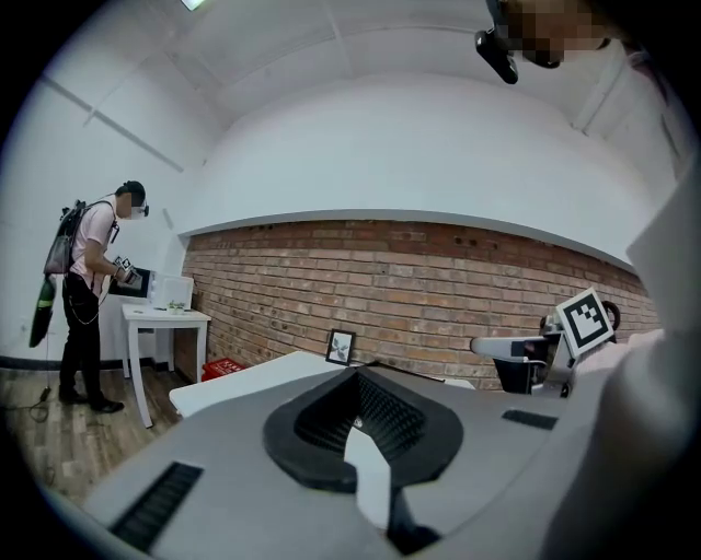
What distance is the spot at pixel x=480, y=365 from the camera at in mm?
~565mm.
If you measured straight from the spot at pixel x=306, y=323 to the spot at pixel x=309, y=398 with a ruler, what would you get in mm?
~776mm.
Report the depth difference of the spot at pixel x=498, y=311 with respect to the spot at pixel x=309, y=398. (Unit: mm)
~515mm.
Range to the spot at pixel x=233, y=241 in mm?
~1065mm.
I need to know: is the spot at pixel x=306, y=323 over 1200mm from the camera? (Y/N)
N.
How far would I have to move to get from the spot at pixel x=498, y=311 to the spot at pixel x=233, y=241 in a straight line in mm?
~1670mm.
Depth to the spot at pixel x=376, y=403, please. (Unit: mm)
~83mm.
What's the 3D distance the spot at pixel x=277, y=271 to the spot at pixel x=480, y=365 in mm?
~1125mm.
